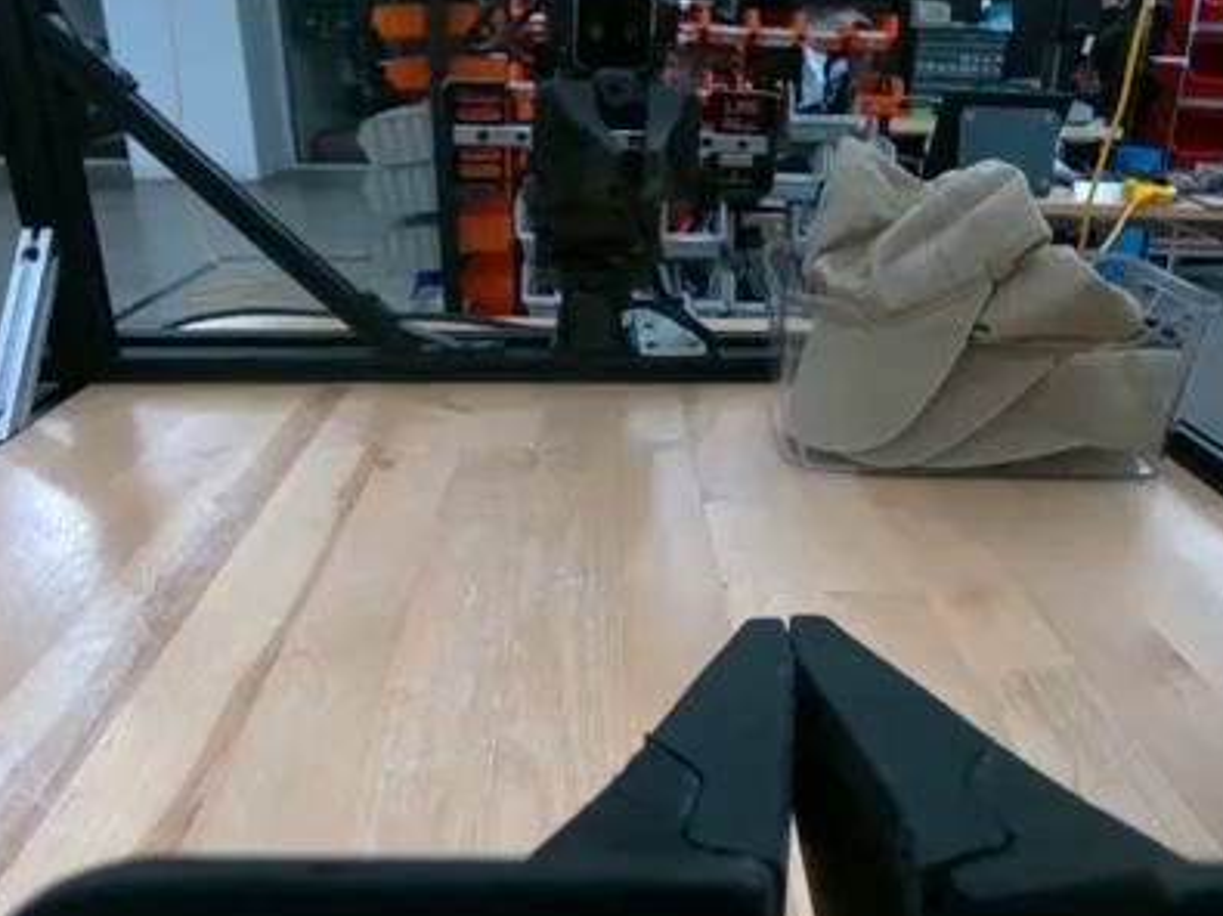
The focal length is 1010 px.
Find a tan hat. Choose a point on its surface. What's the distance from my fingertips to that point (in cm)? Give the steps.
Where the fingertips would meet: at (784, 658), depth ≈ 10.9 cm
Tan hat: at (914, 242), depth ≈ 57.1 cm
Ahead = object depth - fingertip depth = 57.1 - 10.9 = 46.2 cm
Right of the fingertips ≈ 11.9 cm
Down from the fingertips ≈ -15.7 cm
Total distance = √(ahead² + right² + down²) = √(46.2² + 11.9² + (-15.7)²) = 50.2 cm
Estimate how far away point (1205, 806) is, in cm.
33.4
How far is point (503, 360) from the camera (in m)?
0.73
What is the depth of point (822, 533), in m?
0.52
